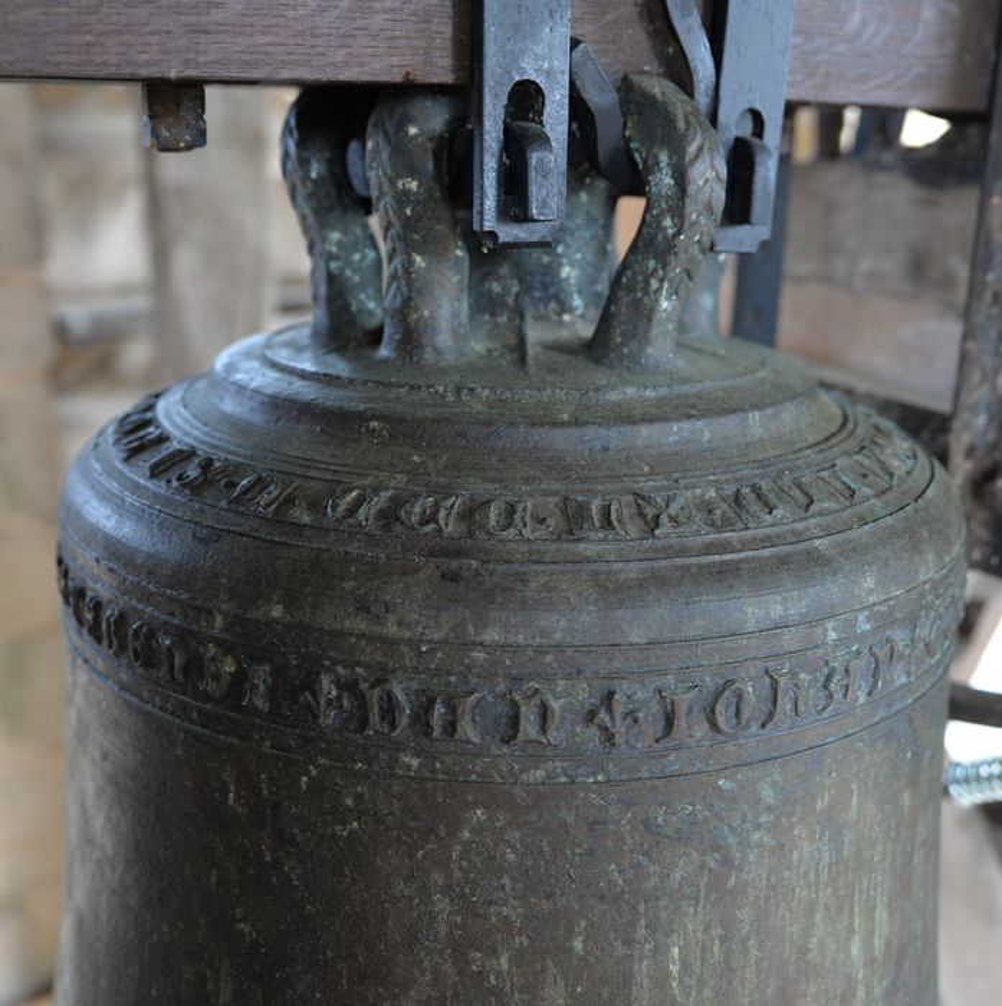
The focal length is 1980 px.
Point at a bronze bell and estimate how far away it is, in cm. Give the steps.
Position in the image: (503, 630)
Endpoints: (65, 601), (949, 658)
Apparent size = sqrt((949 - 65)^2 + (658 - 601)^2) = 886 px
True size: about 38.0 cm
Depth = focal length * true size / apparent size = 1980 * 38.0 / 886 = 84.9 cm
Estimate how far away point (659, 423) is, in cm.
86.9
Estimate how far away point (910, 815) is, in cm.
89.7
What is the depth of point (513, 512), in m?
0.83
